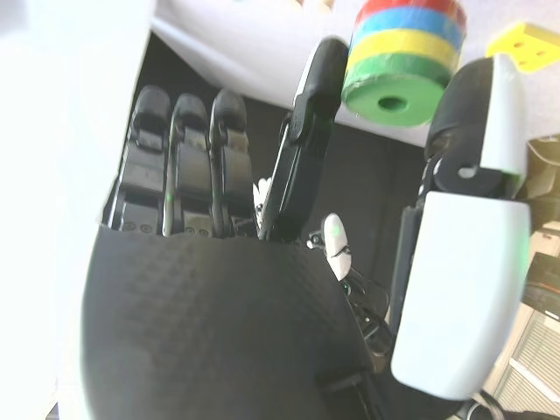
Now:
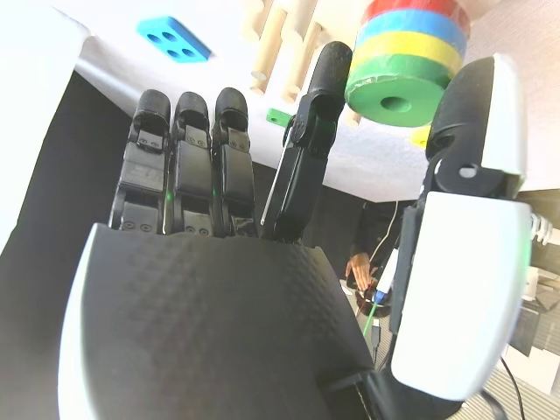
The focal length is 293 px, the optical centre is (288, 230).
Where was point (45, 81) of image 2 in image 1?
[128, 37]
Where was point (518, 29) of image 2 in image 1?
out of view
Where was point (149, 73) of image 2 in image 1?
[214, 22]
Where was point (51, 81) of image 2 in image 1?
[133, 37]
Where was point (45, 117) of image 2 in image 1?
[130, 72]
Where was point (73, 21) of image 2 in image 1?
out of view
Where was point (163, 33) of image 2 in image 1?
out of view
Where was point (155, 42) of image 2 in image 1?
out of view
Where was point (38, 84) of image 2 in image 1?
[123, 40]
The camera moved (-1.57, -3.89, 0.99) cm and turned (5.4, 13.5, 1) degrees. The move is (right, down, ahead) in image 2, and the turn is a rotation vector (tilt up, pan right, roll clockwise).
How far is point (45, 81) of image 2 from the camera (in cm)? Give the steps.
Match in image 1: (128, 37)
Lens distortion: too large to triangulate
Depth ≈ 28.6 cm
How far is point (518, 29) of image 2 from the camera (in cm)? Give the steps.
Match in image 1: out of view, so can't triangulate
Depth ≈ 14.2 cm
